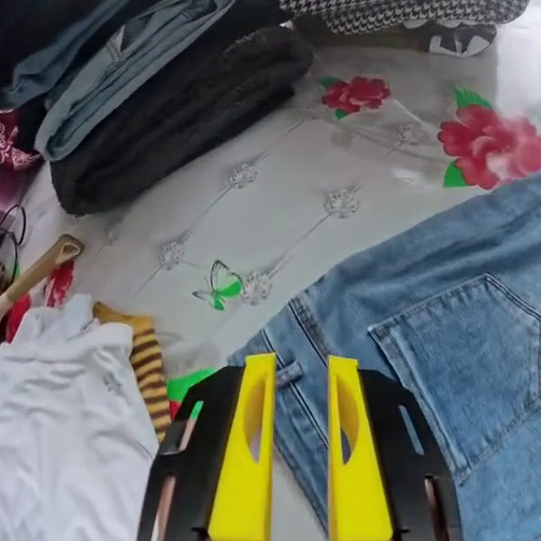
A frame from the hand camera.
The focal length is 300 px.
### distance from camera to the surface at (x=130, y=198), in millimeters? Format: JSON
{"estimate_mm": 416}

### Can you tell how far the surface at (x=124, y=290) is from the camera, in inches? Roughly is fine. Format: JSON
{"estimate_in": 14}

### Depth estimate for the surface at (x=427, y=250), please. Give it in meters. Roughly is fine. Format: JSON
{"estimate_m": 0.26}

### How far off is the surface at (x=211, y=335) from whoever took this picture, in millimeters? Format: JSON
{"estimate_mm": 296}

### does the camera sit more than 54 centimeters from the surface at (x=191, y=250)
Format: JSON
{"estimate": false}

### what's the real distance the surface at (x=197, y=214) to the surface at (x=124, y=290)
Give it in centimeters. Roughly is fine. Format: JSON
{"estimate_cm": 13}

